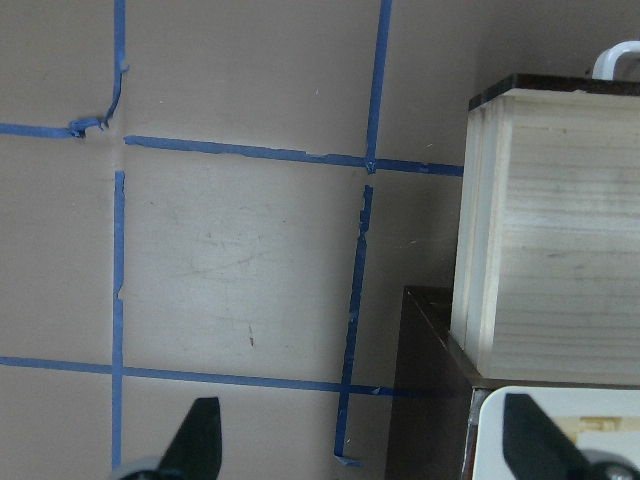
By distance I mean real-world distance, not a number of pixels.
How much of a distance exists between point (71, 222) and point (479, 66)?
1.379ft

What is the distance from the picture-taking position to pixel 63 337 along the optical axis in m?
0.478

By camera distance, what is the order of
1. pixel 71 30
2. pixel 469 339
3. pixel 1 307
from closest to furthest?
pixel 469 339, pixel 71 30, pixel 1 307

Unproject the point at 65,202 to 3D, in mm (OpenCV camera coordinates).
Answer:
(-253, -36, 451)

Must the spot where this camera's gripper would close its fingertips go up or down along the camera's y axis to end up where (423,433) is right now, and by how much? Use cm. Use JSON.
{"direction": "down", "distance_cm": 10.1}

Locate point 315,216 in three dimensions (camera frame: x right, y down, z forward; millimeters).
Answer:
(-9, -22, 457)

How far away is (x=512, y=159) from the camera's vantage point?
1.099 feet

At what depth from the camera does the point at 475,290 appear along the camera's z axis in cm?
33.7

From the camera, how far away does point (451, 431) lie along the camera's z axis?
0.316 metres

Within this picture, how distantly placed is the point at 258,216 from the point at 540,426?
0.362m

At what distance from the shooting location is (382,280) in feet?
1.543

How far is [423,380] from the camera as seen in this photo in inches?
15.24

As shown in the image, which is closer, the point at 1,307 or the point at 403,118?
the point at 403,118

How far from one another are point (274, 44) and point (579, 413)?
37.8 cm

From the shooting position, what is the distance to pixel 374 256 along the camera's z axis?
1.527 feet

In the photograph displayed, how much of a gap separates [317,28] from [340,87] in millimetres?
56

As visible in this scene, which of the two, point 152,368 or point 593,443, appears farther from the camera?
point 152,368

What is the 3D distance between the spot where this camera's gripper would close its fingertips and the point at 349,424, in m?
0.369

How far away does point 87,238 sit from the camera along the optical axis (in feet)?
1.503

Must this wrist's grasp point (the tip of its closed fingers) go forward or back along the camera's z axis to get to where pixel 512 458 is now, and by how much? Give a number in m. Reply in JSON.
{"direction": "back", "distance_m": 0.022}

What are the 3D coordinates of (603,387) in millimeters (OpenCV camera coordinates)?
(168, 90, 278)

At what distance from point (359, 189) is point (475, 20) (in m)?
0.187

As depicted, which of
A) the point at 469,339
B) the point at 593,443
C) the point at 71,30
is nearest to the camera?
the point at 593,443

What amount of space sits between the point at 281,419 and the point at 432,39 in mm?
412

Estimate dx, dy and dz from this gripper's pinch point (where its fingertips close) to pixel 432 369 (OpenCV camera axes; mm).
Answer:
(73, 44, 204)

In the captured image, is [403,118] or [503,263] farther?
[403,118]

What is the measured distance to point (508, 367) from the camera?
0.352 meters
